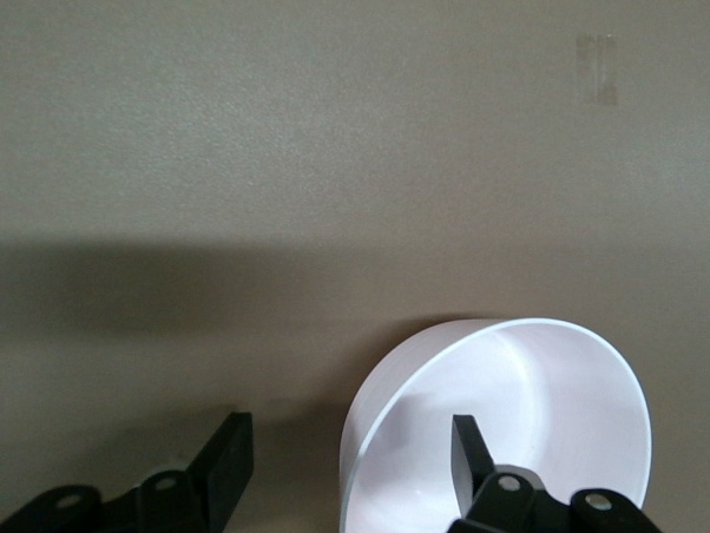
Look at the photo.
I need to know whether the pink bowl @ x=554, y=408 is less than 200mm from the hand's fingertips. yep
